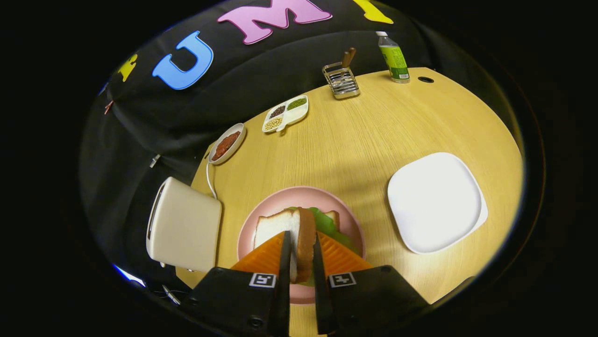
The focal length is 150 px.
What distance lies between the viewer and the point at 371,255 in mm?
157

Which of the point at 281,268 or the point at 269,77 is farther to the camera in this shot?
the point at 269,77

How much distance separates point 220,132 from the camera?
702mm

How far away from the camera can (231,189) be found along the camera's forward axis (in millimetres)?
382

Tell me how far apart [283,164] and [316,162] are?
0.08 meters

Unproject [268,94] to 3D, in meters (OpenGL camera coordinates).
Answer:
(-0.144, 0.377, -0.542)

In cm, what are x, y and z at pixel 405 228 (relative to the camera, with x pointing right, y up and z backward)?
(12.5, -7.6, -14.7)

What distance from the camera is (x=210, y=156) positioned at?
0.55 metres

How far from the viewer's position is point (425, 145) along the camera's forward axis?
0.624 feet

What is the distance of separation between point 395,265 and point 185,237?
355mm

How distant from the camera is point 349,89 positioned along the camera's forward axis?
0.34m

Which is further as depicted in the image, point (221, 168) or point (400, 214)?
point (221, 168)

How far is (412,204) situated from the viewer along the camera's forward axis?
0.16 metres

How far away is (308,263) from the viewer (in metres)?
0.10

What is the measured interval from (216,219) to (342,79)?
0.51 meters

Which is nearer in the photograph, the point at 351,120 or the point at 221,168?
the point at 351,120

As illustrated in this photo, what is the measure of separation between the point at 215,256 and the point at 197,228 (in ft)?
0.32

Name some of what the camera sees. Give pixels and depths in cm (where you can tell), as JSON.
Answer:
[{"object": "toaster", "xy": [184, 225], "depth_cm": 21.9}, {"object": "pink plate", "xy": [280, 202], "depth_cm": 25.7}, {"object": "bottom bread", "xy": [333, 217], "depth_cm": 19.1}, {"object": "white tray", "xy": [437, 202]}]
